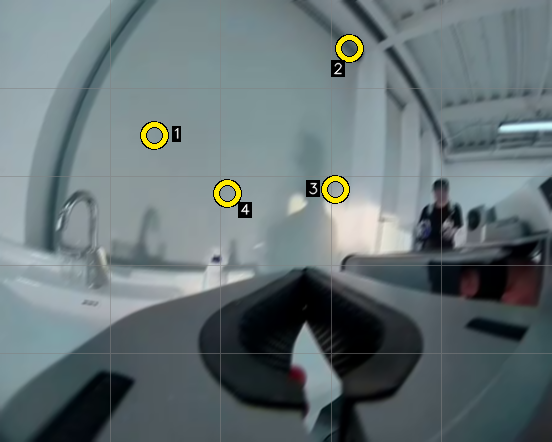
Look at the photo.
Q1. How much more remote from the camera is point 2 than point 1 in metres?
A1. About 0.455 m further away.

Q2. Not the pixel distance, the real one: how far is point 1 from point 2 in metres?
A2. Approximately 1.587 m.

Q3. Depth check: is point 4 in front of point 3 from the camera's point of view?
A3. Yes

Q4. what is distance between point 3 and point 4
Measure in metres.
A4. Approximately 0.692 m.

